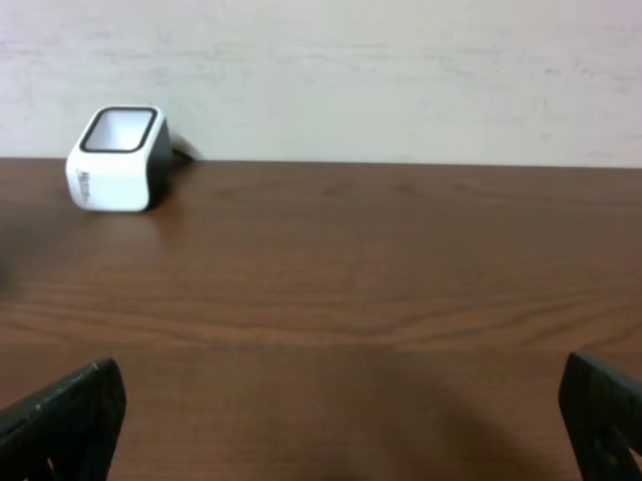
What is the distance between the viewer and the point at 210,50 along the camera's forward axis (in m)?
0.537

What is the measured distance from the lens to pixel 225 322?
344mm

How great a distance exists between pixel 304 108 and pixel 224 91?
0.105 metres

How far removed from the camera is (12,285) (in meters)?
0.388

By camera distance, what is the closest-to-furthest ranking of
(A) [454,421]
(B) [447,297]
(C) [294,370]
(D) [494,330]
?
(A) [454,421], (C) [294,370], (D) [494,330], (B) [447,297]

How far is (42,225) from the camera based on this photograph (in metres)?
0.472

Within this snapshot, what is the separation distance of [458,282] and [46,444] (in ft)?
1.148

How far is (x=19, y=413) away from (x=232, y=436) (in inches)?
8.27

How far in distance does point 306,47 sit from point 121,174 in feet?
0.864

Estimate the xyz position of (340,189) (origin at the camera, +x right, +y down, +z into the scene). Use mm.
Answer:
(24, -63, 532)

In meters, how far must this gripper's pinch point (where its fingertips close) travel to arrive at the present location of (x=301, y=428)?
0.190

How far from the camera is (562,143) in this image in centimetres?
57.1

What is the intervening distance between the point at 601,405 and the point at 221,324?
0.295m

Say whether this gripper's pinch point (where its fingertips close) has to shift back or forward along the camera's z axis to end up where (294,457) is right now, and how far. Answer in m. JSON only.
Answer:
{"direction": "forward", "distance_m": 0.156}

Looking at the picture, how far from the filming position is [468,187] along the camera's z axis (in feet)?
1.744

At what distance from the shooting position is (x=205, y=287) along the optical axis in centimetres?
38.1

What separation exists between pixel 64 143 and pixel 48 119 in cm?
3.6

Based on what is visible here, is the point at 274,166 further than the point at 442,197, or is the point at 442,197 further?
the point at 274,166

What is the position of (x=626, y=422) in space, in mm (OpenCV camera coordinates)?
(53, 32, 73)

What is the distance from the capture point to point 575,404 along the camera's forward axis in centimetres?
8.9

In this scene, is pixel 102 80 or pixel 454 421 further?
pixel 102 80

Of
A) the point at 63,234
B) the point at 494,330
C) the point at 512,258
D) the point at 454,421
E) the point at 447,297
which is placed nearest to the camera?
the point at 454,421

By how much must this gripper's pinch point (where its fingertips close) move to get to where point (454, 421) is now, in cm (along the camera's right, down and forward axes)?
(8.0, 7.8, 17.2)

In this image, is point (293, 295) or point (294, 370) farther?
point (293, 295)

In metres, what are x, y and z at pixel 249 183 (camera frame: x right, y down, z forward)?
(-0.089, -0.072, 0.549)

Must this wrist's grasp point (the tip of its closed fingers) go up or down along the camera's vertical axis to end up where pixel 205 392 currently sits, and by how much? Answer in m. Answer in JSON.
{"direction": "down", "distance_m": 0.066}

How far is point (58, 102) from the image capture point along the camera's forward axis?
0.585 metres
